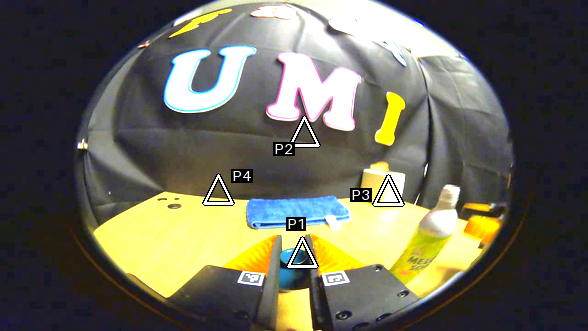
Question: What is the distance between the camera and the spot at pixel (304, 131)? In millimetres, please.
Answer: 523 millimeters

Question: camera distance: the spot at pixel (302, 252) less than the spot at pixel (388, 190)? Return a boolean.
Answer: true

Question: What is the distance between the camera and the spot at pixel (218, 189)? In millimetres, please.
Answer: 503 millimeters

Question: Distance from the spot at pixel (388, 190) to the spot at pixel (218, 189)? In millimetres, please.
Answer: 672 millimeters

